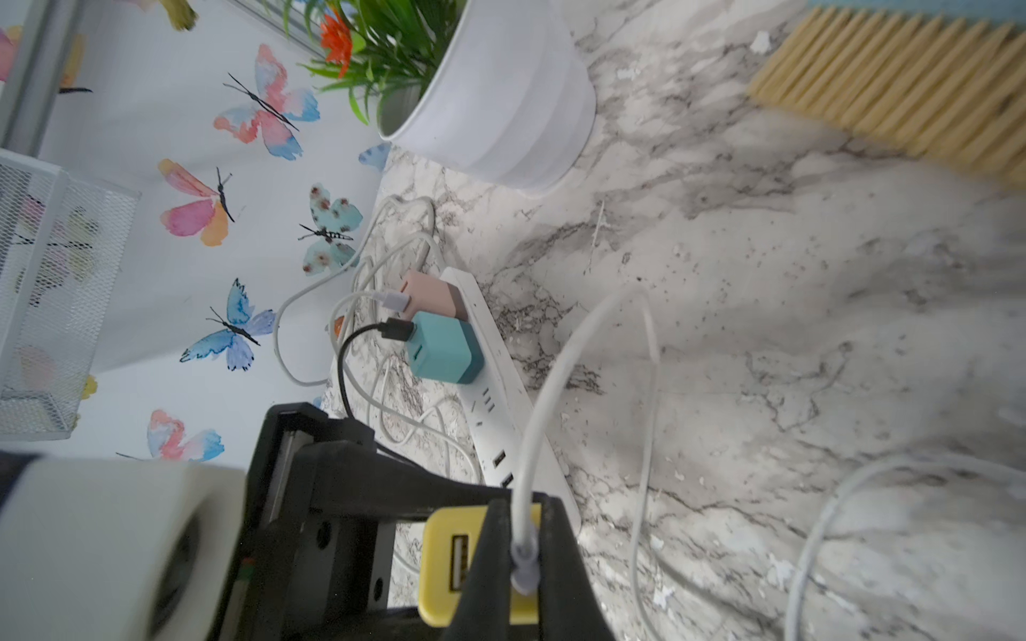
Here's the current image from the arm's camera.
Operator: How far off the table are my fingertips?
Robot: Approximately 4.1 inches.
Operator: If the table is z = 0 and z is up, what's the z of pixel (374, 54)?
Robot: Approximately 5.5 inches.
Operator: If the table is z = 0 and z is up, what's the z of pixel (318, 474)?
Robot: Approximately 5.7 inches.
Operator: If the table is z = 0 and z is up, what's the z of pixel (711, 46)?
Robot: Approximately 0.0 inches.
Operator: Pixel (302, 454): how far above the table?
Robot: Approximately 5.8 inches.
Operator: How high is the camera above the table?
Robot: Approximately 7.0 inches.
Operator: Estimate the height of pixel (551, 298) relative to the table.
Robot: Approximately 0.0 inches.
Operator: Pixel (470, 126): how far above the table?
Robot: Approximately 3.5 inches.
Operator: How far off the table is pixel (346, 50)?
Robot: Approximately 6.0 inches.
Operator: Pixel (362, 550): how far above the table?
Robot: Approximately 4.7 inches.
